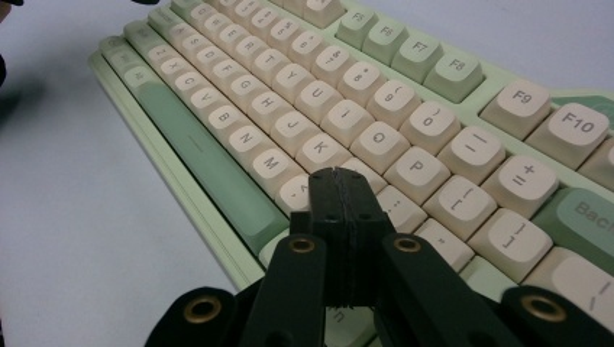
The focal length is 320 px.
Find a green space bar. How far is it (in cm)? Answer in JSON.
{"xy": [248, 208], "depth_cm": 12.1}
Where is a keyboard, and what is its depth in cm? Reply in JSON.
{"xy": [265, 90], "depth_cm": 15.4}
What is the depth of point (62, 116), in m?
0.216
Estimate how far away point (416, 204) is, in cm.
11.0
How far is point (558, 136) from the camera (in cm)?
10.6
